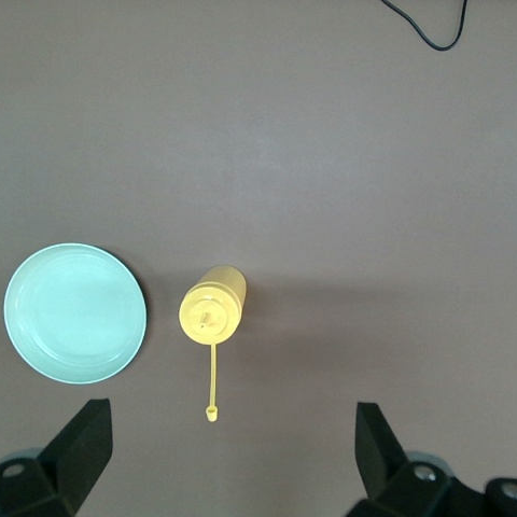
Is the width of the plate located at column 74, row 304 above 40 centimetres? No.
